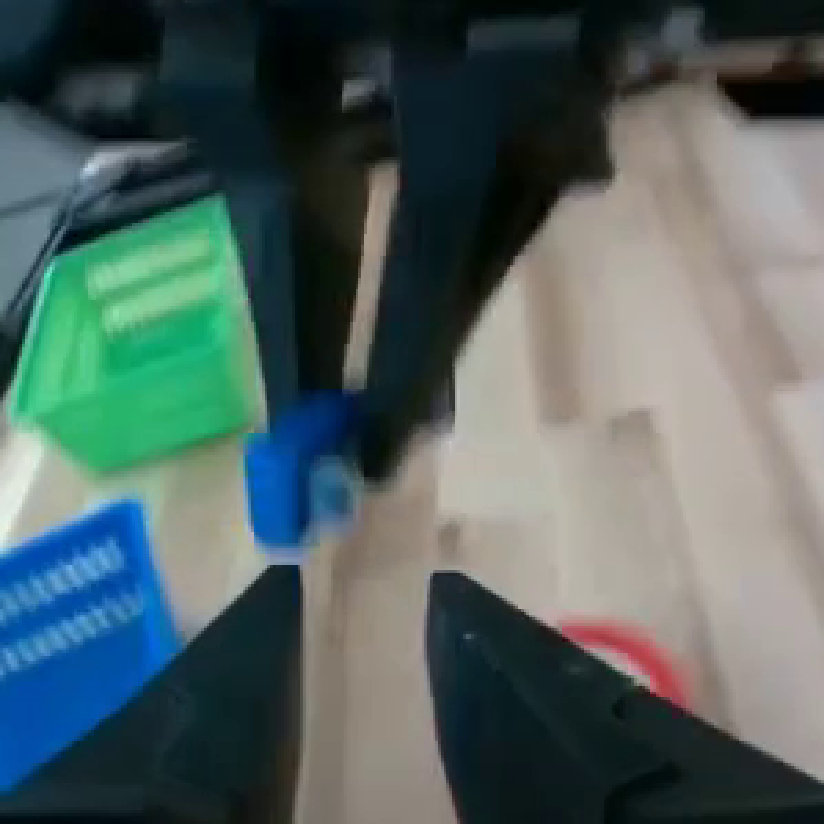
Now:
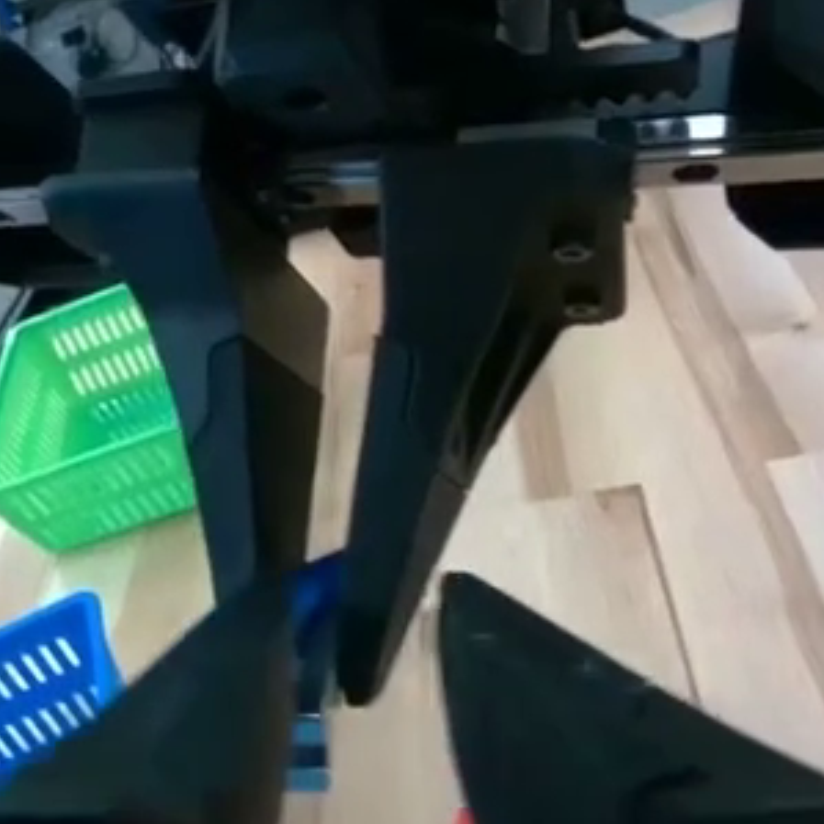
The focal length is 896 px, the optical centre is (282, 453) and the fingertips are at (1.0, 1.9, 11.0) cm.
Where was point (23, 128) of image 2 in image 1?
[117, 30]
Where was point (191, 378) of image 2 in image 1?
[252, 242]
